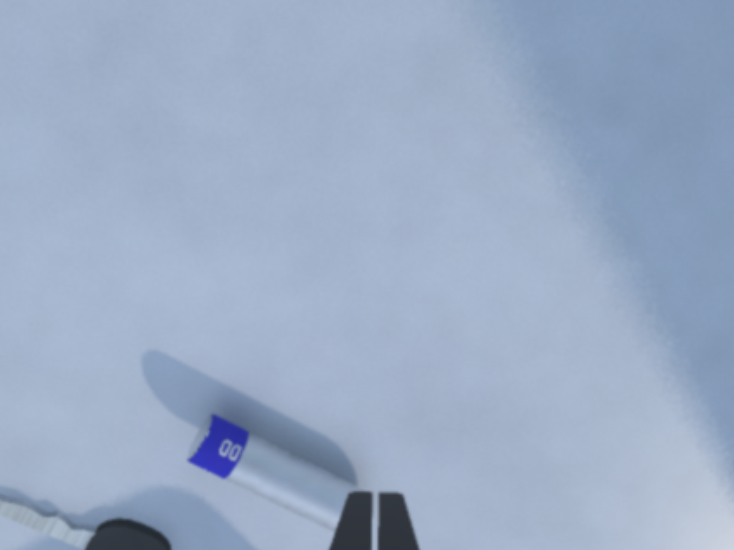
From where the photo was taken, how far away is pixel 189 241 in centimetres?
20.2

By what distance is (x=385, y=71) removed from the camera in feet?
0.592

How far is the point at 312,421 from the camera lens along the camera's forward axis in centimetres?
22.9

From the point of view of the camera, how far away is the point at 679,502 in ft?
0.787

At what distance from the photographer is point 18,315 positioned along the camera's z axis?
0.214 meters

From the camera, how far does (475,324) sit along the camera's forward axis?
0.695 feet

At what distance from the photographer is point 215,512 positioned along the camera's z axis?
0.247m

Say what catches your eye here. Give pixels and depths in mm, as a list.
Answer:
- key [103,545]: 250 mm
- battery [269,471]: 221 mm
